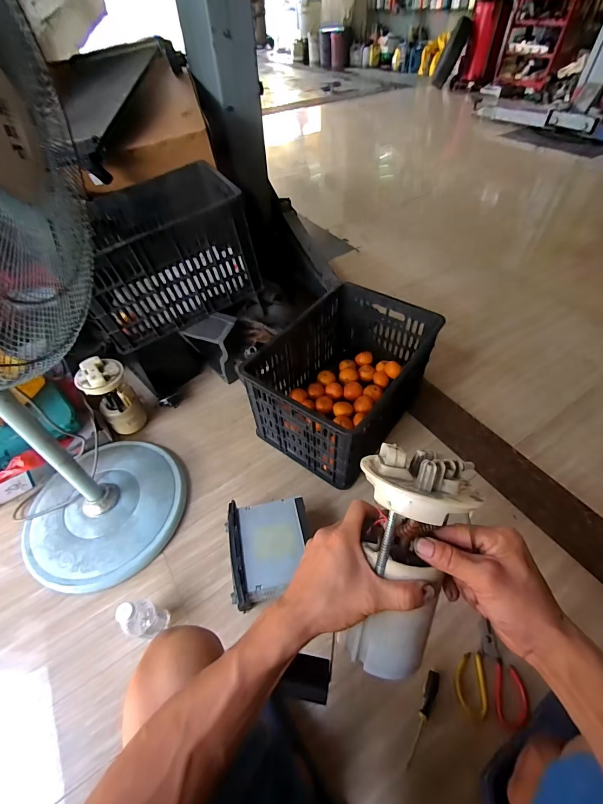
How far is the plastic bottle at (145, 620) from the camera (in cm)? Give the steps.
Endpoints: (114, 620), (170, 620)
True size ≈ 11.0 cm
Size in the image = 170 − 114 = 56 px
Focal length ≈ 340 px
Distance from the camera = focal length × true size ÷ size in the image = 340 × 11.0 ÷ 56 = 66.8 cm
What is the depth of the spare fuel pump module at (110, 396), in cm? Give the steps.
Endpoints: (85, 359), (143, 428)
True size ≈ 26.3 cm
Size in the image = √((143 − 85)² + (428 − 359)²) = 90 px
Distance from the camera = focal length × true size ÷ size in the image = 340 × 26.3 ÷ 90 = 99.4 cm
